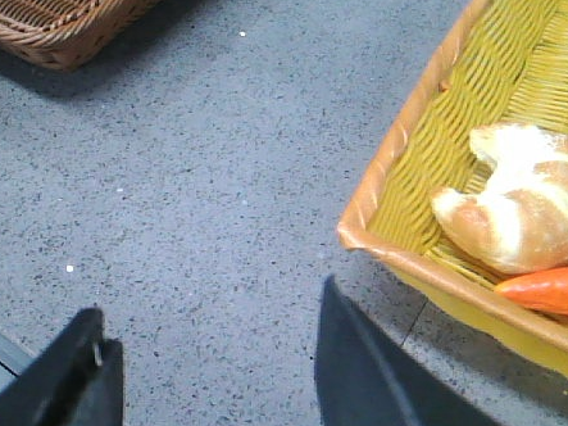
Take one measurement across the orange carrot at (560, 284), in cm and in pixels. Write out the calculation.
True span ≈ 2.3 cm
Opposite edges: (554, 313), (564, 266)
Span in the image = √((564 - 554)² + (313 - 266)²) = 48 px
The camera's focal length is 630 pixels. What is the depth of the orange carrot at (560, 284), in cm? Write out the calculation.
Distance from the camera = focal length · true span / span in the image = 630 · 2.3 / 48 = 30.2 cm
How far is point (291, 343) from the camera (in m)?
0.335
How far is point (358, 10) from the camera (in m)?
0.520
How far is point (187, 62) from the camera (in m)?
0.483
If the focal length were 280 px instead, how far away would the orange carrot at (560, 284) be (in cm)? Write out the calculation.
Distance from the camera = focal length · true span / span in the image = 280 · 2.3 / 48 = 13.4 cm
